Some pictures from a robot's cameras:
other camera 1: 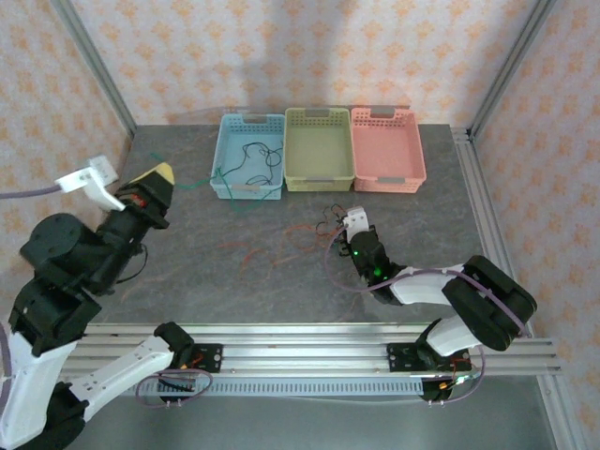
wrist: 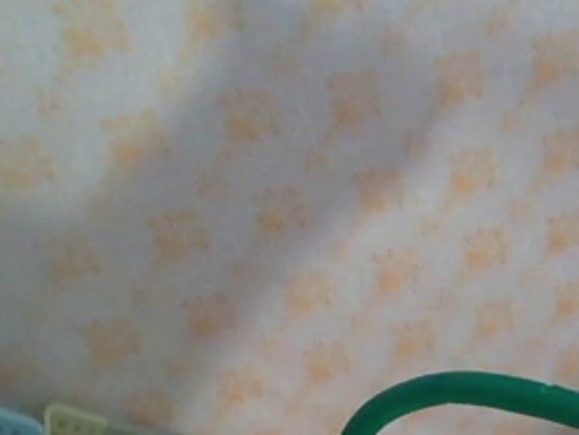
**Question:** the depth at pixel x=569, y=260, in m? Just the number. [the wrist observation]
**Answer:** 0.859

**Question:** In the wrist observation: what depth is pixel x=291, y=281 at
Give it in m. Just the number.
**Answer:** 0.787

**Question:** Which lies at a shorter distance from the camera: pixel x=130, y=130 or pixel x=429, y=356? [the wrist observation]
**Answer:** pixel x=130, y=130

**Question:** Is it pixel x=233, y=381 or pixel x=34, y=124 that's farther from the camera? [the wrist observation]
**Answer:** pixel x=233, y=381

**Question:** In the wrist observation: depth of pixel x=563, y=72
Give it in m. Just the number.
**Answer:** 0.752

